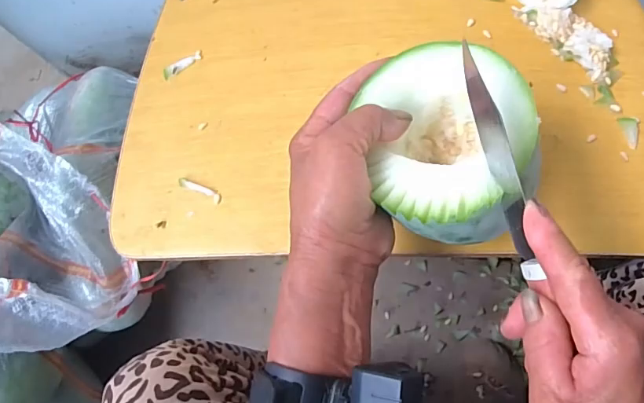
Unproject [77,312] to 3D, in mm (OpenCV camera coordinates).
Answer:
(-259, 96, 445)

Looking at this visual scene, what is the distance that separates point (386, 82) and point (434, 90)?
0.096 feet

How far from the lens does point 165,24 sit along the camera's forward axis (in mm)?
489

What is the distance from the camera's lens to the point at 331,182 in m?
0.25

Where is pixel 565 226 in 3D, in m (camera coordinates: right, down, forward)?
(0.180, 0.015, 0.329)

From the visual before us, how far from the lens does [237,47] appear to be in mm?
451

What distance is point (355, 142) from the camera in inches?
9.77

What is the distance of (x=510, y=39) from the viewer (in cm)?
38.6

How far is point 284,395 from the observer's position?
0.766 ft

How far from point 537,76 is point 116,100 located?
0.52 meters

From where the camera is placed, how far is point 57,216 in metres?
0.51

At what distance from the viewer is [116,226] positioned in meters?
0.43

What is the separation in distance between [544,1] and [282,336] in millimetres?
355

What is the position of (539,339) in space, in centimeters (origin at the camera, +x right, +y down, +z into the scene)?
(10.1, 6.4, 20.3)

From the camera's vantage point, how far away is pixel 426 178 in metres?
0.25
